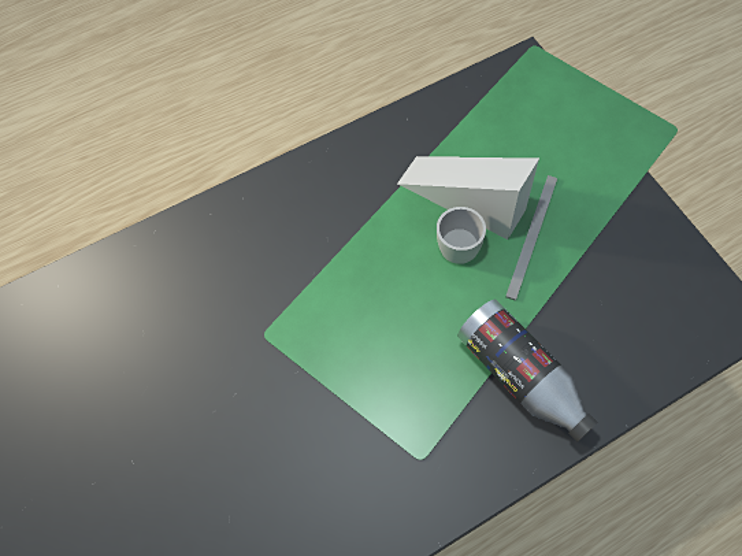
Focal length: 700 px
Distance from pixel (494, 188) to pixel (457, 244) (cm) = 9.7
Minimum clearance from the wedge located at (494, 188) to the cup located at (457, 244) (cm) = 0.9
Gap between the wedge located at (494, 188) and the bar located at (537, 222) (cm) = 1.2
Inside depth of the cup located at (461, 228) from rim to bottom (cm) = 4.1
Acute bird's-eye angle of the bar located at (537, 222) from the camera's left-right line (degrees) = 68
